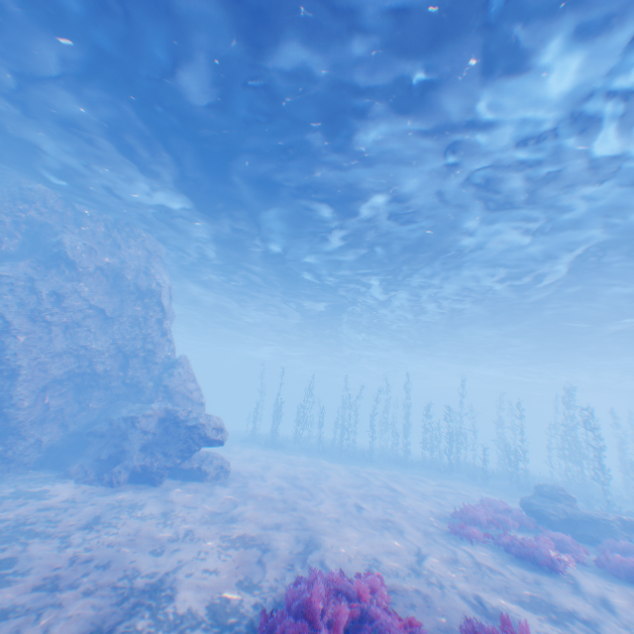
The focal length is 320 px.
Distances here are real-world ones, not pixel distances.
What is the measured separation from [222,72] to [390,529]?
15700mm

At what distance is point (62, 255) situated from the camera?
1510 cm

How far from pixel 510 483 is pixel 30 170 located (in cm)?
3523

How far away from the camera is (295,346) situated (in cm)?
4778

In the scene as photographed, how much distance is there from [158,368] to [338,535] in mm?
12664

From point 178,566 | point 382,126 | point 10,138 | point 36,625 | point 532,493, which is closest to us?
point 36,625

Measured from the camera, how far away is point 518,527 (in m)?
13.3

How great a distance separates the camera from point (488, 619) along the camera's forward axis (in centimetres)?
651

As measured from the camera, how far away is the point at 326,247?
59.7 feet

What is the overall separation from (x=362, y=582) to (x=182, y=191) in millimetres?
15754

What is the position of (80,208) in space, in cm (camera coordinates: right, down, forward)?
(-1272, -584, 1706)

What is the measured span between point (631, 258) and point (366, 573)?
18.9 meters

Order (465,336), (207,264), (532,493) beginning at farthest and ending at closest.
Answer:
(465,336) → (207,264) → (532,493)

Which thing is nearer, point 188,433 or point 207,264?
point 188,433

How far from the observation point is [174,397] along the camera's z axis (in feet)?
57.3

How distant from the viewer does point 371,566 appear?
27.0ft

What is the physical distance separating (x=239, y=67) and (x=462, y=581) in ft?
49.3

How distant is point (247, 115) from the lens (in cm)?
1050

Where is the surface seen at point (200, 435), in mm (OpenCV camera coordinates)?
(-4937, 5021, 13445)

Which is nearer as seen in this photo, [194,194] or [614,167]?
[614,167]

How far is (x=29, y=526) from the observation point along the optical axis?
812cm

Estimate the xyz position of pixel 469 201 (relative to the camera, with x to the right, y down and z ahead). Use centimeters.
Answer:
(633, -480, 1319)

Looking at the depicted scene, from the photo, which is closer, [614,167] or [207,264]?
[614,167]
